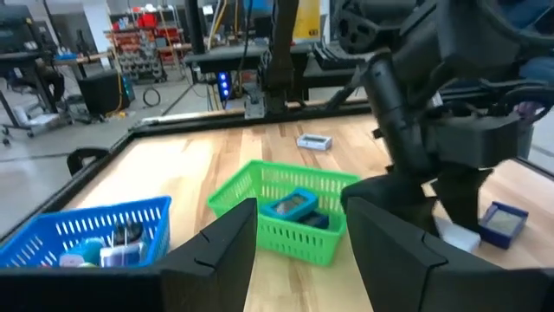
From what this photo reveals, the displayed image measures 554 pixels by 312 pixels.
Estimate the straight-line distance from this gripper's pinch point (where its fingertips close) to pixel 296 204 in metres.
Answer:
0.232

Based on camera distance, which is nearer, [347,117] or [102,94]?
[347,117]

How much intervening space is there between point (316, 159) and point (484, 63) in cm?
33.1

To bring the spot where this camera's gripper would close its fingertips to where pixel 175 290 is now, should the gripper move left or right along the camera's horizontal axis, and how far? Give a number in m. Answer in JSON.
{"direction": "left", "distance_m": 0.025}

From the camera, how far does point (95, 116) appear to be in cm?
371.9

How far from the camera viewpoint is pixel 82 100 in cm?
387.2

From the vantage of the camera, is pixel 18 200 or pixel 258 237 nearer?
pixel 258 237

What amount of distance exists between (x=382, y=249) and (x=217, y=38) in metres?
1.291

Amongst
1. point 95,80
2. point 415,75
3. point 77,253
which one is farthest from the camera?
point 95,80

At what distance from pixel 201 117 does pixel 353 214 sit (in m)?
0.706

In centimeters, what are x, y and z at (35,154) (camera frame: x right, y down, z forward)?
(-264.9, -4.1, 300.4)

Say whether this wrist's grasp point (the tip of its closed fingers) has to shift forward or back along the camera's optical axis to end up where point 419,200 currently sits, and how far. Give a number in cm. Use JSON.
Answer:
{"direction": "forward", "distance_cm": 13.2}

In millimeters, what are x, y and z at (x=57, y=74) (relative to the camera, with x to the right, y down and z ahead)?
(-2916, -1108, 3643)

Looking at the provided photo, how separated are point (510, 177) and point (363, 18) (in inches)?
13.14

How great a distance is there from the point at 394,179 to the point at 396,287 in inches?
7.11

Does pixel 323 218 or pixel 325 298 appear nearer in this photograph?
pixel 325 298

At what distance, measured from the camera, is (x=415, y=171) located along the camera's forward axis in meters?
0.252

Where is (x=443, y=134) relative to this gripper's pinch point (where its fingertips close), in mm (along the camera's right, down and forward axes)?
(127, -39, 124)

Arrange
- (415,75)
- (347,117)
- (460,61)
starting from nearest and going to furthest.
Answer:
(460,61) < (415,75) < (347,117)

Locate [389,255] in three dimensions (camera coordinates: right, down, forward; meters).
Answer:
(0.029, 0.026, 0.075)

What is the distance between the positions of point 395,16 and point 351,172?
247mm

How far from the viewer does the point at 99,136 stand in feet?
11.068

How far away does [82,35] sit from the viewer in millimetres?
4327

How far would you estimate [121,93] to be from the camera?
3833mm

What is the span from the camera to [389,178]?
239mm

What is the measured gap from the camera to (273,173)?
0.374m

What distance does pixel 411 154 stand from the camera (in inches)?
9.94
